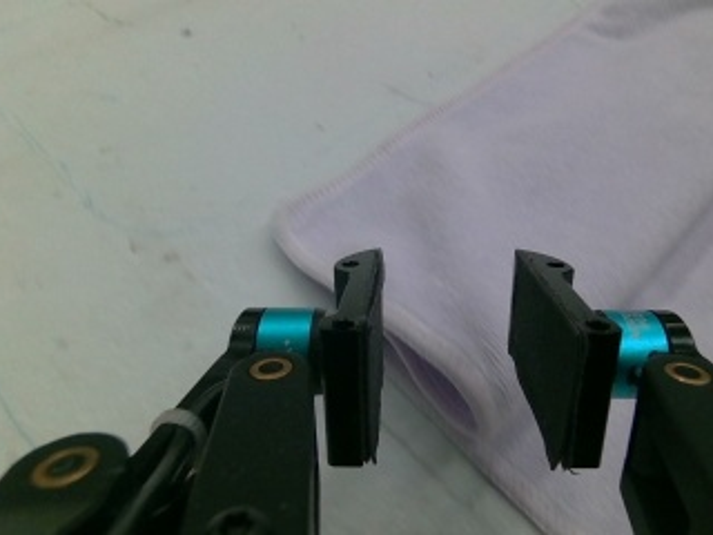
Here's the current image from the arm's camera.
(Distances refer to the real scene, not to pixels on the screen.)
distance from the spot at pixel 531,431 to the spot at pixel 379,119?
144 mm

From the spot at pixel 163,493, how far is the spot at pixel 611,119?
232 mm

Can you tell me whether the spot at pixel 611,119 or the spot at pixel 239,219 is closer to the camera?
the spot at pixel 239,219

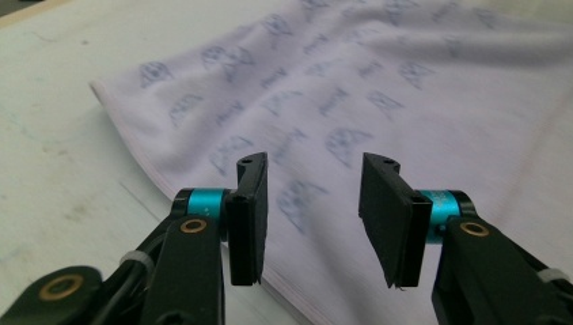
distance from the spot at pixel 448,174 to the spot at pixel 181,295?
189 mm

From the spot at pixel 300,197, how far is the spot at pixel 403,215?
111 mm

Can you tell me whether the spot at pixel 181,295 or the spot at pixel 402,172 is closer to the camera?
the spot at pixel 181,295

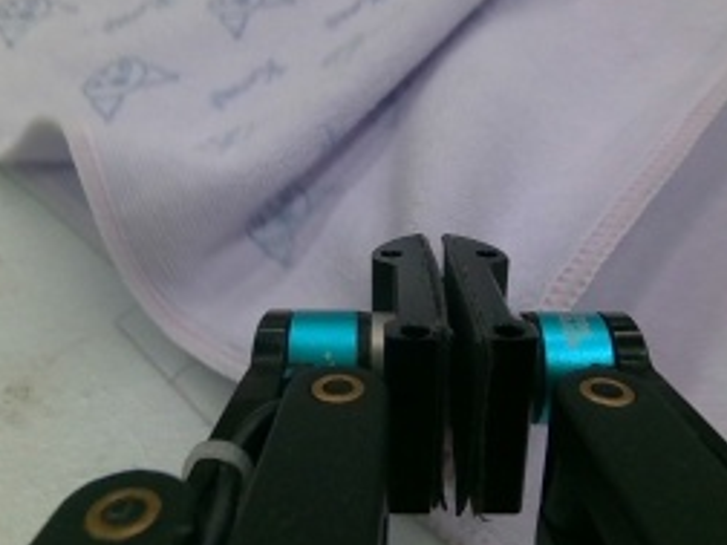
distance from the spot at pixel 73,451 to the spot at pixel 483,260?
104 mm

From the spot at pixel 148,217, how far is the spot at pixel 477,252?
82 mm

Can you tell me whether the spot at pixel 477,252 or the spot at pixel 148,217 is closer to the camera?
the spot at pixel 477,252

